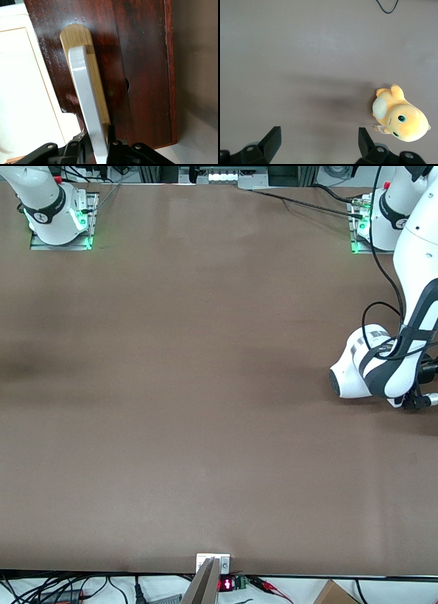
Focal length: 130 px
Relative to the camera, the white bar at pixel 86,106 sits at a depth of 0.115 meters.
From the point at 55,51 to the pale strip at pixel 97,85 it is 0.053 meters.
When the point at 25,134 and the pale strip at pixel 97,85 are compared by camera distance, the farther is the point at 25,134.
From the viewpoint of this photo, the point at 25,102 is 0.260 meters away.
